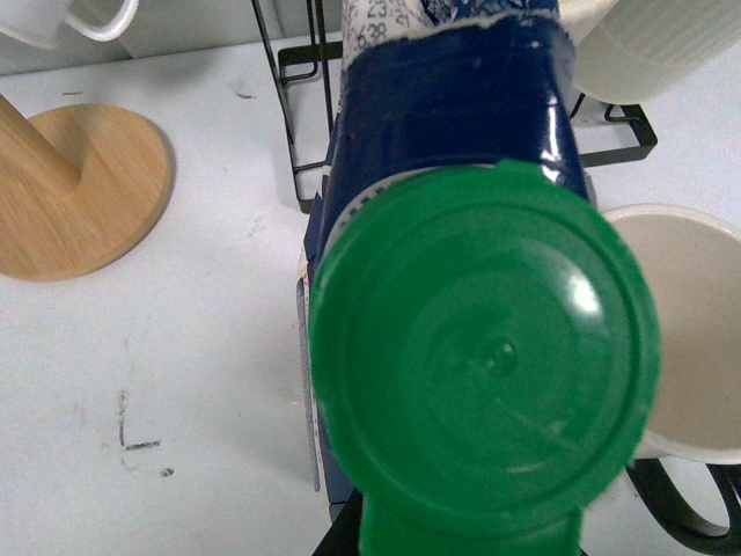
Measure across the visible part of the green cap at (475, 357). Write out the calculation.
Actual size ≈ 4.2 cm
Edges: (310, 357), (658, 357)
Size in the image = 658 - 310 = 348 px
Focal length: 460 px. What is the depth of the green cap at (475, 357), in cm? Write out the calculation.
Distance = focal length · actual size / size in the image = 460 · 4.2 / 348 = 5.6 cm
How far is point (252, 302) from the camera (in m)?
0.256
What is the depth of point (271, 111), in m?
0.315
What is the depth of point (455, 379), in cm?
5.5
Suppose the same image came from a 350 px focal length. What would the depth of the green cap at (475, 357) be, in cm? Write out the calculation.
Distance = focal length · actual size / size in the image = 350 · 4.2 / 348 = 4.2 cm
